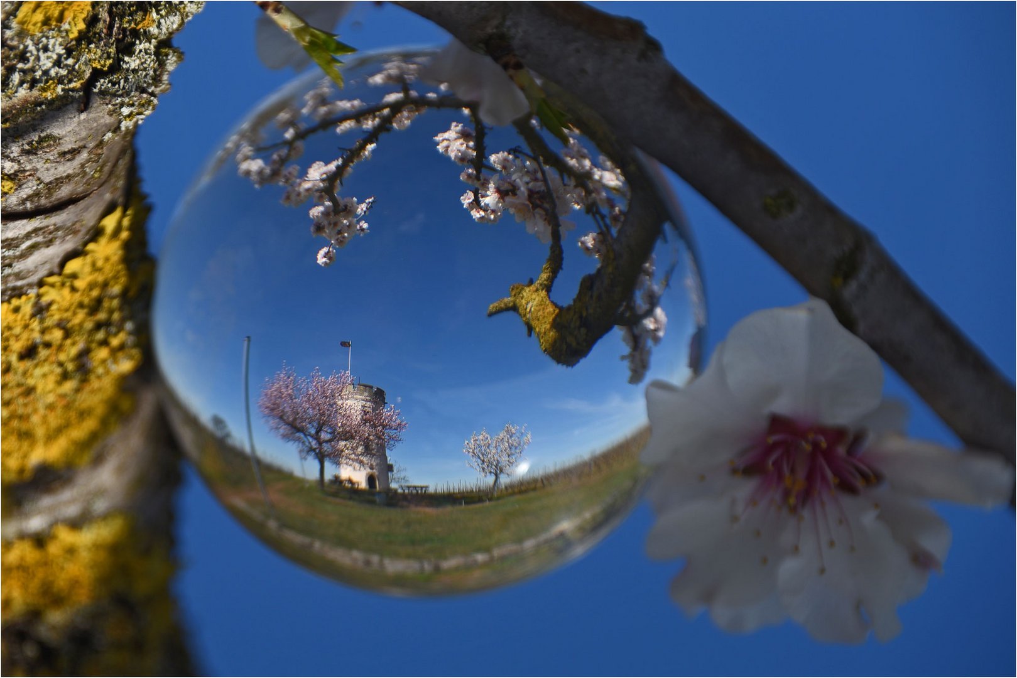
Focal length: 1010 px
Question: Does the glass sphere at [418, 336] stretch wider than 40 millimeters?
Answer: yes

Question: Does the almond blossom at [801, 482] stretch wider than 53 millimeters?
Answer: no

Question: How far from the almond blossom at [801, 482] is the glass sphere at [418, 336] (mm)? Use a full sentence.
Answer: Measured in 3D, the distance from the glass sphere at [418, 336] to the almond blossom at [801, 482] is 49 millimeters.

